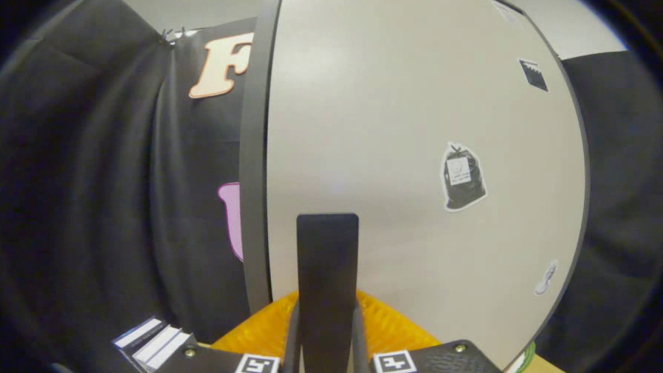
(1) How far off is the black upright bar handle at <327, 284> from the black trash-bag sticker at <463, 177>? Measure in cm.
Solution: 12.6 centimeters.
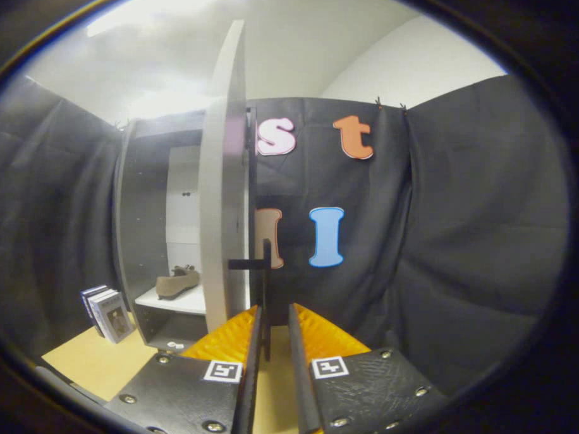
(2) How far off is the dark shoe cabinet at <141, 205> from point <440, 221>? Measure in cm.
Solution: 107.7 centimeters.
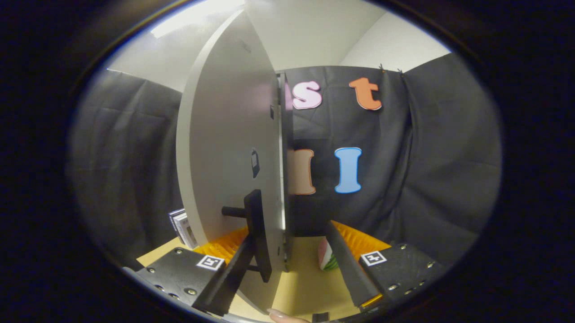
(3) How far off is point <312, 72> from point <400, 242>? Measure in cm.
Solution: 139.7 centimeters.
